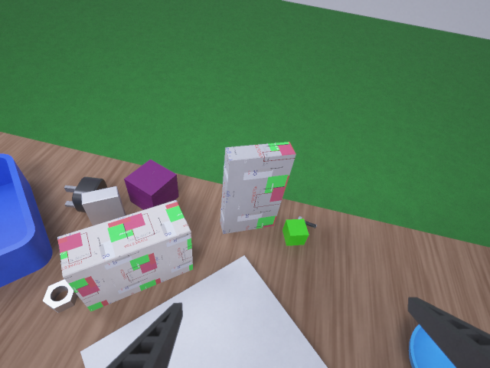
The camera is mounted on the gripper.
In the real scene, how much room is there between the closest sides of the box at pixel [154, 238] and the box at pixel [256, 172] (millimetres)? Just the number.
52

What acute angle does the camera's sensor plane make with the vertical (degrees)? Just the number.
48

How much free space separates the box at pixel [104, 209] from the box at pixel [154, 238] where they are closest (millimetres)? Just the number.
52

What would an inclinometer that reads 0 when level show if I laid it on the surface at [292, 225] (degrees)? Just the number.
1

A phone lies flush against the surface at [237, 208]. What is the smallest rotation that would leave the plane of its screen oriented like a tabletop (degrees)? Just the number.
90

